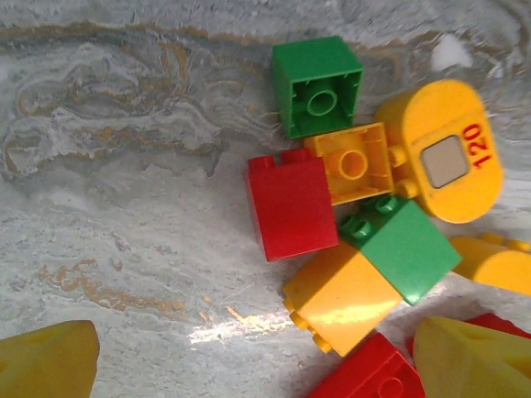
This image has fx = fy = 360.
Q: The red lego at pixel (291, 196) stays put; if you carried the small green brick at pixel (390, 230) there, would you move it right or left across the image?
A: Left
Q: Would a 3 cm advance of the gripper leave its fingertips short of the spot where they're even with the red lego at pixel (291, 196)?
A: Yes
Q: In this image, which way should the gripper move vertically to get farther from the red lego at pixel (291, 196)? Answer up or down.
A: Down
